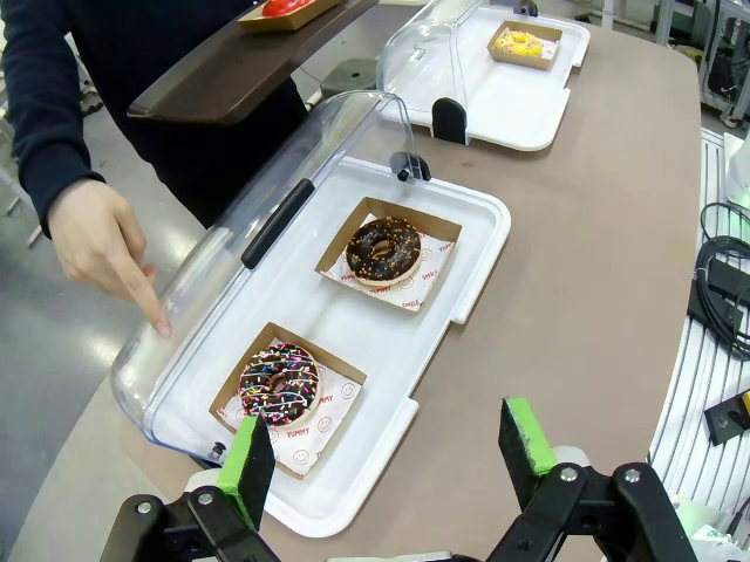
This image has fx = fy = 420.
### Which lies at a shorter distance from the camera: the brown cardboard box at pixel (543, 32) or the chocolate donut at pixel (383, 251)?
The chocolate donut.

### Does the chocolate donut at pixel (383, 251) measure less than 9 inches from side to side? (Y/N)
Y.

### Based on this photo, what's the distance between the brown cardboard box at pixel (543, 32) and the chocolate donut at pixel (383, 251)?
628 millimeters.

